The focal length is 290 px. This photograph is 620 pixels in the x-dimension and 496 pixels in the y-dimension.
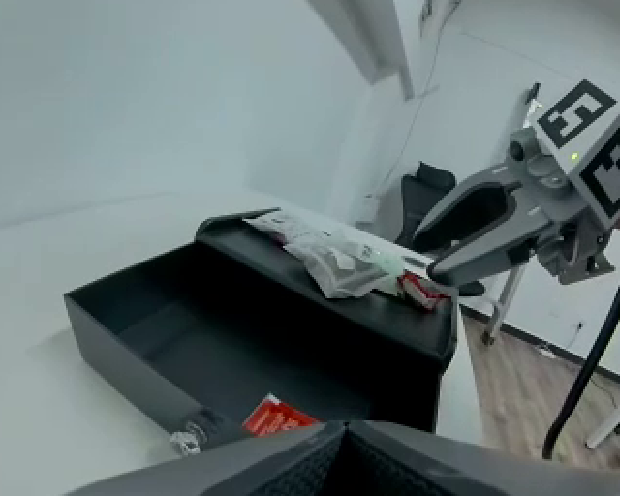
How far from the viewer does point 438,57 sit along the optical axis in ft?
6.453

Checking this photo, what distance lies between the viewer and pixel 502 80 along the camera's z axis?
1841mm

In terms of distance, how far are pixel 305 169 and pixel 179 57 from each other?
0.776 metres

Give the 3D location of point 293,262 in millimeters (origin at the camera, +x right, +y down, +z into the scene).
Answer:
(-15, 13, 268)

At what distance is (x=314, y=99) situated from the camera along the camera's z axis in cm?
104.0

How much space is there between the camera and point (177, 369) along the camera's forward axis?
0.201 m

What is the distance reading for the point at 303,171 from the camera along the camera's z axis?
1210 mm

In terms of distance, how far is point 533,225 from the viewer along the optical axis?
171mm

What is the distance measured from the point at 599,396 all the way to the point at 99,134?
325.0 centimetres

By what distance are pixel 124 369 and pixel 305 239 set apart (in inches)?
7.79

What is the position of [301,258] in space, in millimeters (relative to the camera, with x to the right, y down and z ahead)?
(-8, 9, 251)

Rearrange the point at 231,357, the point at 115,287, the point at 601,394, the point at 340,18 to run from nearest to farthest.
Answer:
1. the point at 115,287
2. the point at 231,357
3. the point at 340,18
4. the point at 601,394

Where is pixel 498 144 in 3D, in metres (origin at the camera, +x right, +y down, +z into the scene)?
(1.434, -0.840, 1.953)

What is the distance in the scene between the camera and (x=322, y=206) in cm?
163.3

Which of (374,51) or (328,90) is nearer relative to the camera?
(328,90)

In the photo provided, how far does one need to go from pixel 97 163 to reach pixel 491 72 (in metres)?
2.554

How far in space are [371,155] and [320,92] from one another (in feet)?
3.293

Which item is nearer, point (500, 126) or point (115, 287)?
point (115, 287)

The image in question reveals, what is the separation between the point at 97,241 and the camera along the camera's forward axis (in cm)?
34.6

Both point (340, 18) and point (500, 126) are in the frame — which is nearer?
point (340, 18)

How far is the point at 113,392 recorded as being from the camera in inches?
6.67

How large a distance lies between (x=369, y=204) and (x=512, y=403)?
171.2 centimetres

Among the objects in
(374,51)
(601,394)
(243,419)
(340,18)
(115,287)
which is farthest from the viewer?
(601,394)
